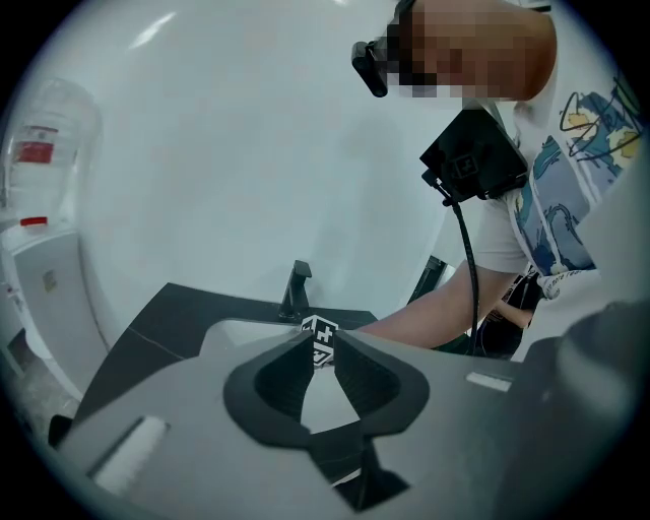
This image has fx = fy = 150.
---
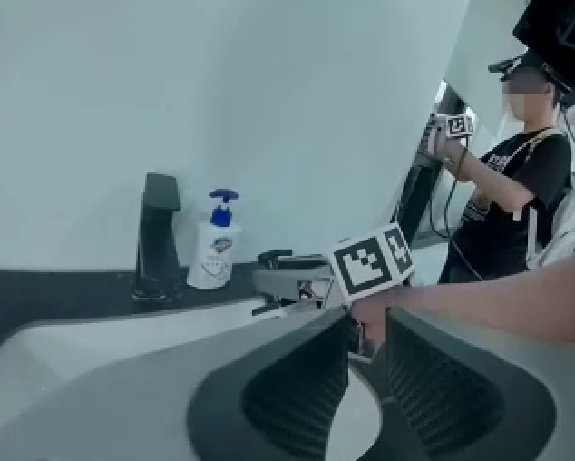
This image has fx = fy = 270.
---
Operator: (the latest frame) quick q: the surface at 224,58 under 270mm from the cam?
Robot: no
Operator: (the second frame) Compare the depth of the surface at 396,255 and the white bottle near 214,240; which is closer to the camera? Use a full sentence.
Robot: Checking the surface at 396,255 against the white bottle near 214,240, the one with less depth is the surface at 396,255.
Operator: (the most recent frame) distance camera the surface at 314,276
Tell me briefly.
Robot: From the lens, the surface at 314,276 is about 336mm away.
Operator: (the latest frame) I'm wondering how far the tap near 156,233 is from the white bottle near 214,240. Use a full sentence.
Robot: Between the white bottle near 214,240 and the tap near 156,233, the distance is 97mm.
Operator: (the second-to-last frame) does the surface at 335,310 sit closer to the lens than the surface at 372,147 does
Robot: no
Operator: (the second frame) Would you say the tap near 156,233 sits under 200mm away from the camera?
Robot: no
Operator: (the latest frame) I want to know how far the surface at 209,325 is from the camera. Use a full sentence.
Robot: Seen from the camera, the surface at 209,325 lies at a depth of 444mm.
